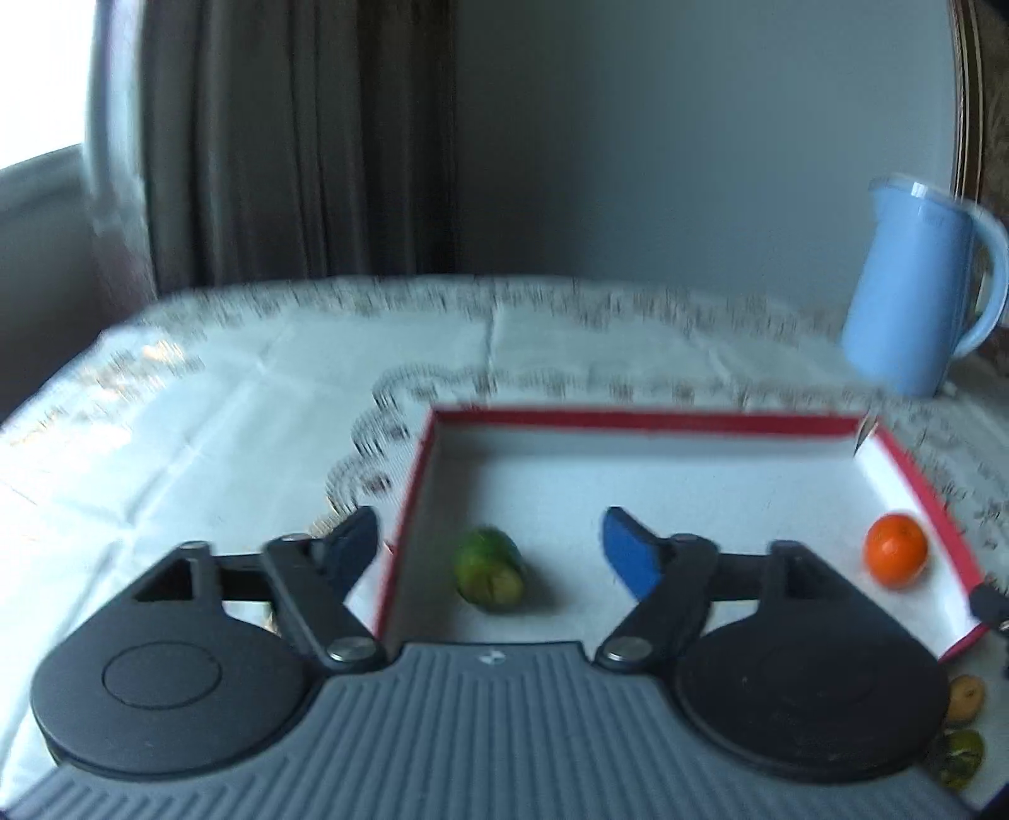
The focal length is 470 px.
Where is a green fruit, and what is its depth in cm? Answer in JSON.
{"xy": [489, 562], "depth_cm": 18.1}
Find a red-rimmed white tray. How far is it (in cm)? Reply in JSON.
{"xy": [541, 474], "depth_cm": 26.6}
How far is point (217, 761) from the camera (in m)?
0.034
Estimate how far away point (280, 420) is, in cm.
30.8
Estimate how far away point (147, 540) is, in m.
0.205
